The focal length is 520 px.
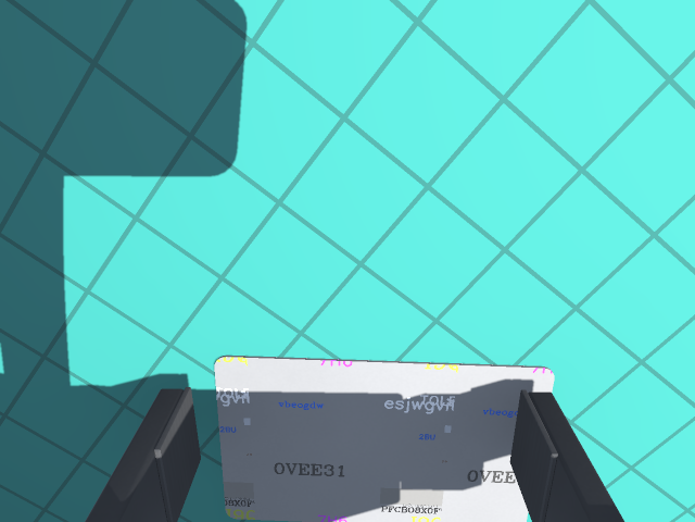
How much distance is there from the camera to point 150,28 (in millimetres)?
104

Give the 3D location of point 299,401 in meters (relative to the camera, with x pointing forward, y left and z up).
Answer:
(0.134, 0.013, -0.037)

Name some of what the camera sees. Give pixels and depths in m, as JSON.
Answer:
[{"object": "card", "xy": [370, 439], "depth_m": 0.138}]

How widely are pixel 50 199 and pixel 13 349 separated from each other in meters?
0.043

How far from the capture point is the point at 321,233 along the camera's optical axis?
0.389ft

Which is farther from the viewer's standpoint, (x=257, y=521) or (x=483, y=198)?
(x=257, y=521)

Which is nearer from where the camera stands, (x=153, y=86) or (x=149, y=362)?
(x=153, y=86)

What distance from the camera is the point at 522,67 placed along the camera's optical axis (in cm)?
10.5

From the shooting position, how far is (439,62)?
0.105 metres

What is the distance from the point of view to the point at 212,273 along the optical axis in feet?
0.403

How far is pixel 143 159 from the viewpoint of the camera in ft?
0.372

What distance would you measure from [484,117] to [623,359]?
0.231 ft

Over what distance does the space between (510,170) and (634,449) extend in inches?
3.36

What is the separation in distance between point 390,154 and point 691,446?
11.2 cm

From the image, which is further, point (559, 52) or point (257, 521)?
point (257, 521)

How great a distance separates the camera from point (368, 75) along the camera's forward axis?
106 millimetres

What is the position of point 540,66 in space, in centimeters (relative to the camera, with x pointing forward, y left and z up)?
(10.5, -3.9, 3.9)

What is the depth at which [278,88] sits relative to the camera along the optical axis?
108 mm
